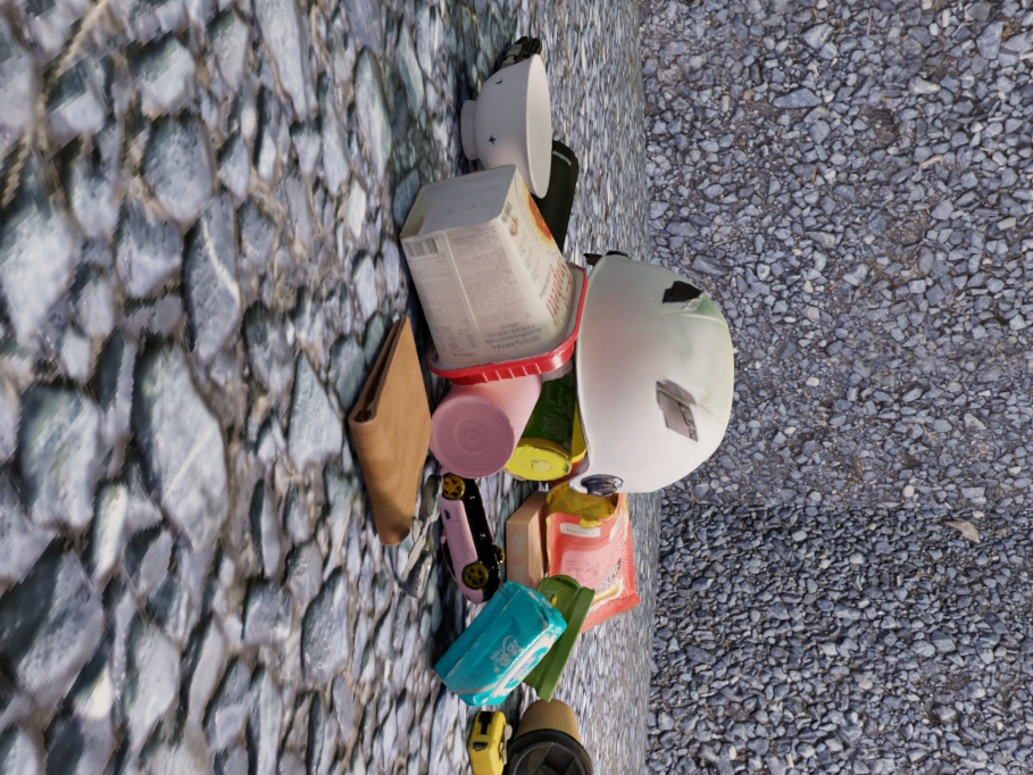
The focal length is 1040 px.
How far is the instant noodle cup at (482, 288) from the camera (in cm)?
74.5
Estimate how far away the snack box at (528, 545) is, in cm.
111.4
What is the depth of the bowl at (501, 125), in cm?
88.1
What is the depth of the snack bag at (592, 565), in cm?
115.4
